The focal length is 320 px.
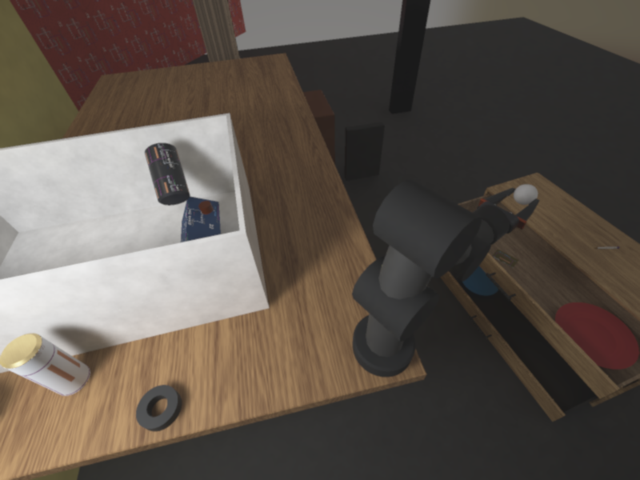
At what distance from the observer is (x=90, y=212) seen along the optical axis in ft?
2.709

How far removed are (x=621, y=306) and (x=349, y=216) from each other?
102.6 cm

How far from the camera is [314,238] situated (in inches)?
30.11

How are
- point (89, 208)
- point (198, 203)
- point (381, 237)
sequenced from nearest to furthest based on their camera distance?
point (381, 237)
point (198, 203)
point (89, 208)

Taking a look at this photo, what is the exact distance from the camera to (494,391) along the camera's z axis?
1304 mm

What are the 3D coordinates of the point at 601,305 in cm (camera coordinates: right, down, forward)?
(99.9, 23.2, 113.0)

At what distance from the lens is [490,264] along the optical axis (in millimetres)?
1203

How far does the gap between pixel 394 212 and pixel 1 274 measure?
89.4 cm

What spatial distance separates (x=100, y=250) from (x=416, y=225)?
0.757 m

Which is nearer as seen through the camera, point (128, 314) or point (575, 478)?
point (128, 314)

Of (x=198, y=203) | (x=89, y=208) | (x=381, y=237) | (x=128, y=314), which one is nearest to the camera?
(x=381, y=237)

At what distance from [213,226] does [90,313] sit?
26.8 cm

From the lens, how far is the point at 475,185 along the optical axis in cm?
218.4

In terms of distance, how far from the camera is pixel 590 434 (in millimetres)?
1191

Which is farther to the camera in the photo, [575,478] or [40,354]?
[575,478]

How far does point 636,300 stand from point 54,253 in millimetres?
1702

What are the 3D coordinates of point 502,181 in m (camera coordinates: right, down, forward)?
(1.264, -0.407, 2.201)

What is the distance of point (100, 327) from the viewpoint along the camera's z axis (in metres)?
0.553

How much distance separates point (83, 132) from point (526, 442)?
199.0 centimetres

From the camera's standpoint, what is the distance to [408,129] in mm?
2713

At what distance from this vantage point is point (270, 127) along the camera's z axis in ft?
3.703

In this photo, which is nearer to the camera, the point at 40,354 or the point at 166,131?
the point at 40,354

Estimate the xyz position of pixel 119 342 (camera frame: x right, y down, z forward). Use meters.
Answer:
(-0.376, 0.191, 0.597)
